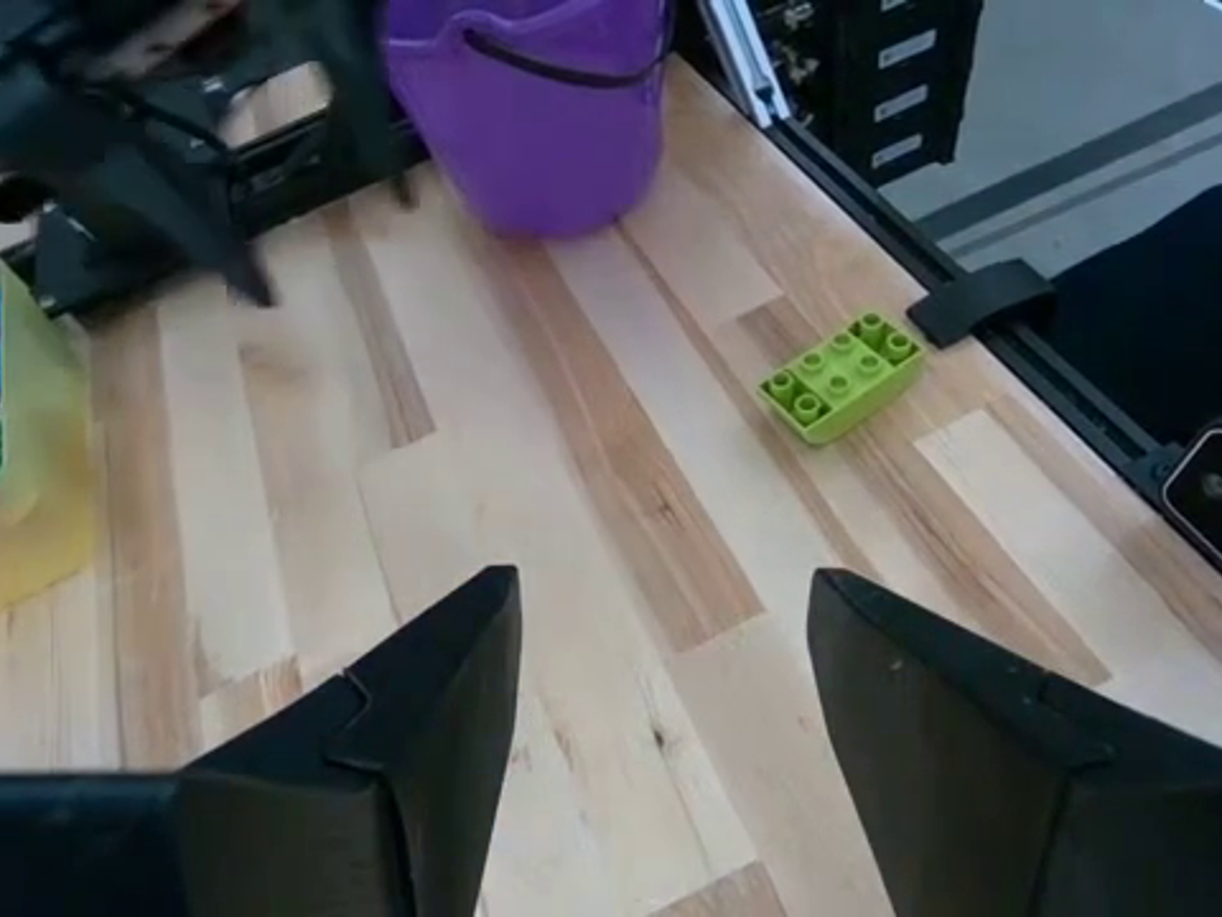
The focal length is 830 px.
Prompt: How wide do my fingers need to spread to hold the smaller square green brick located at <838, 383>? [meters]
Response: 0.04 m.

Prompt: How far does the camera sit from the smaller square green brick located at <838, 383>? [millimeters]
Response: 336 mm.

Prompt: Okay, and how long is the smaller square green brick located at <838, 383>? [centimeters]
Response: 6 cm.

